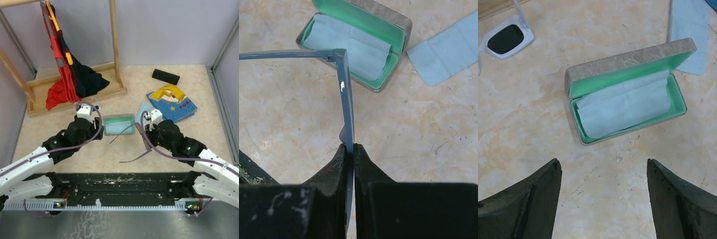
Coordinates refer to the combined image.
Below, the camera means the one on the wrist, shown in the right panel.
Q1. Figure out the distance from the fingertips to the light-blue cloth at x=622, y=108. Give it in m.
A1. It's 0.177 metres.

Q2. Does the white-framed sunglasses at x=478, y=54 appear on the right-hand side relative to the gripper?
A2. No.

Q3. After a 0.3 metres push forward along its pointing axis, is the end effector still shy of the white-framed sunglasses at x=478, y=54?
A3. No.

